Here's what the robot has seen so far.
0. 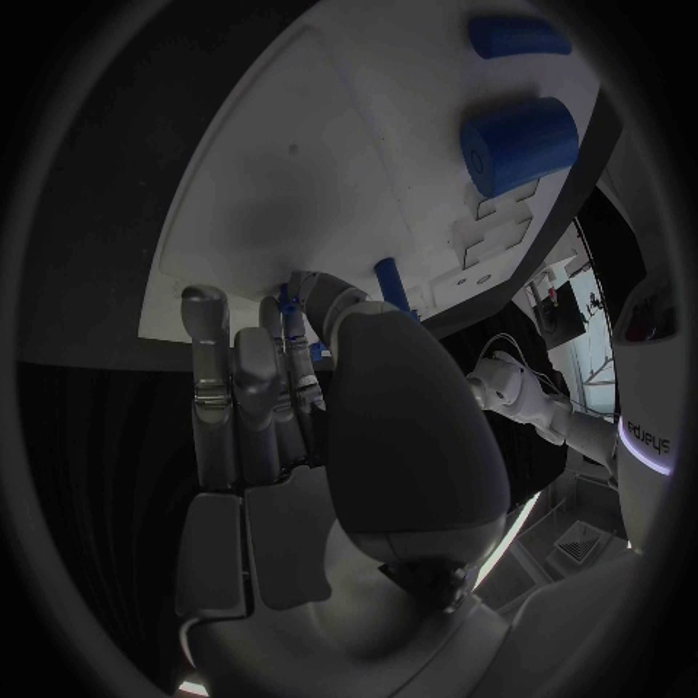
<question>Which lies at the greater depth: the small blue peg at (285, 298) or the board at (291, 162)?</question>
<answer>the small blue peg</answer>
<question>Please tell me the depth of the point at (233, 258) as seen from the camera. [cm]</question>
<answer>8.7 centimeters</answer>
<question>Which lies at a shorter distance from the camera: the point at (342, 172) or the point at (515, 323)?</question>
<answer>the point at (342, 172)</answer>
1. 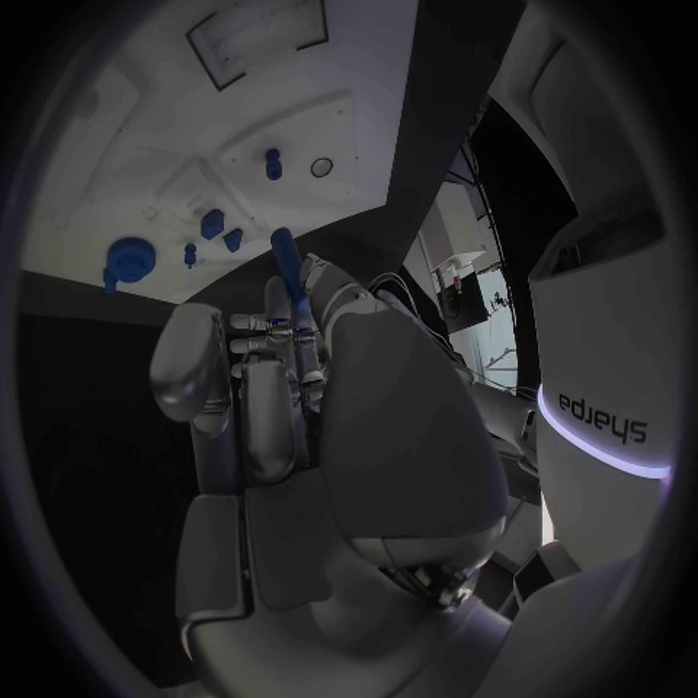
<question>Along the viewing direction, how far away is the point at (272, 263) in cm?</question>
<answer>30.5 centimeters</answer>
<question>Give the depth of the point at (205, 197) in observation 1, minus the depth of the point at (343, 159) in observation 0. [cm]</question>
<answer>7.2 centimeters</answer>
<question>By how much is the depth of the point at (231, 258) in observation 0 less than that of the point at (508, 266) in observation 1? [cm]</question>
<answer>80.3 centimeters</answer>
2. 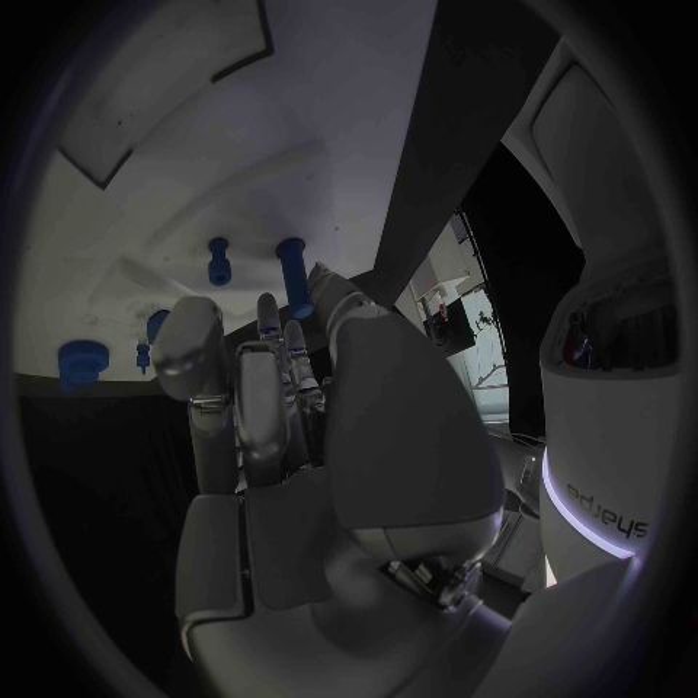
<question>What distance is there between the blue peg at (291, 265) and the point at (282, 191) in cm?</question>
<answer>3.8 centimeters</answer>
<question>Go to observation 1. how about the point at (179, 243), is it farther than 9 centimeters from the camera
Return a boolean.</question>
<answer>true</answer>
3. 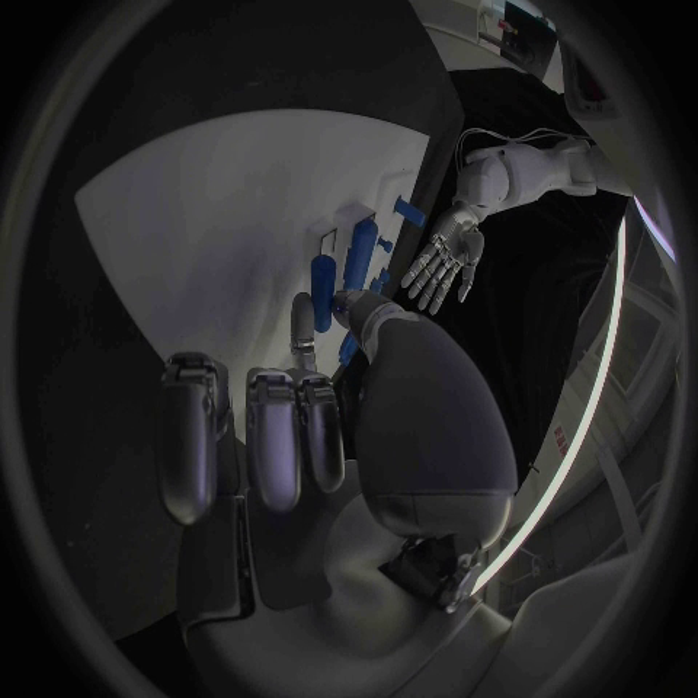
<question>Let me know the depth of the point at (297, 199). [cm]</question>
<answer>11.6 centimeters</answer>
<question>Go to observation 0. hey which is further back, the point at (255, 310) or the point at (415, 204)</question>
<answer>the point at (255, 310)</answer>
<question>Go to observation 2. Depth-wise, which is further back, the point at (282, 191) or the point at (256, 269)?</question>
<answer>the point at (256, 269)</answer>
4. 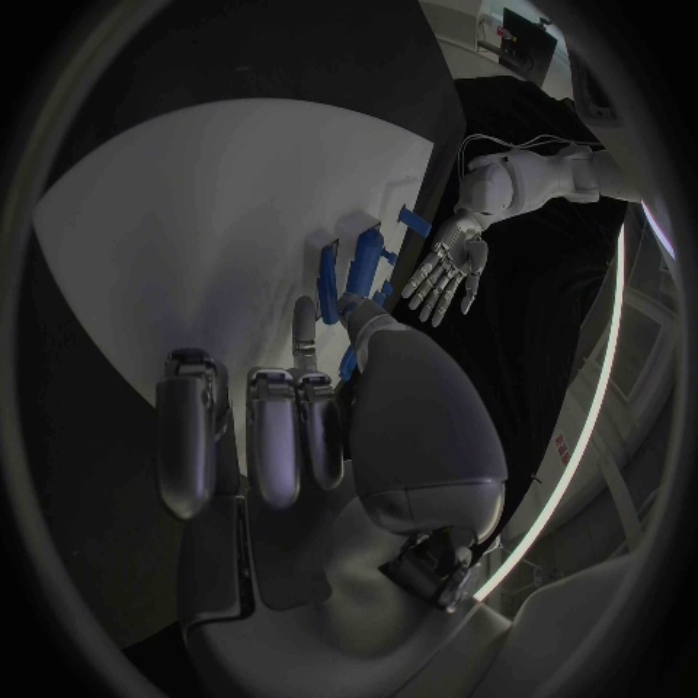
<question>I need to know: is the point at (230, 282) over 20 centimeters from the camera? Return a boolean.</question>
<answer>false</answer>
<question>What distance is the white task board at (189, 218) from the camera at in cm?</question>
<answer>5.9 centimeters</answer>
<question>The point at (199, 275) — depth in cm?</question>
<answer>7.6 centimeters</answer>
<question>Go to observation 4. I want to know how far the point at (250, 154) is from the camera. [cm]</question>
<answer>6.6 centimeters</answer>
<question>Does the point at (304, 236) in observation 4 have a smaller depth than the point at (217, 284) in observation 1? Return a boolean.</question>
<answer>true</answer>
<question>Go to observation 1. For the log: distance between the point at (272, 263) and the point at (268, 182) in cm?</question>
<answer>15.9 centimeters</answer>
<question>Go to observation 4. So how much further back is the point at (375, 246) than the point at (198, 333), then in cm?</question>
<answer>6.1 centimeters</answer>
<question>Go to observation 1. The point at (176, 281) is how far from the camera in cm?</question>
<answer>21.9 centimeters</answer>
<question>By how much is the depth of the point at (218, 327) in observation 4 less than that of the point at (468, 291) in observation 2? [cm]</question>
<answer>227.9 centimeters</answer>
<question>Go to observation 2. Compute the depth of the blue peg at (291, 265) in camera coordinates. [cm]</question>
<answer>11.6 centimeters</answer>
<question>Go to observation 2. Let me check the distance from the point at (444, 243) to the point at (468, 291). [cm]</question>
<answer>131.9 centimeters</answer>
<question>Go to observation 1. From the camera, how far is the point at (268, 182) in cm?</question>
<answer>15.4 centimeters</answer>
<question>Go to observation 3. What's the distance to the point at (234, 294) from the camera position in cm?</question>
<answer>11.2 centimeters</answer>
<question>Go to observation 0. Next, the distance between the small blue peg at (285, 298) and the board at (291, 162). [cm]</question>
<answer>7.3 centimeters</answer>
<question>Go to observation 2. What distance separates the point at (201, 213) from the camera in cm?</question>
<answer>7.3 centimeters</answer>
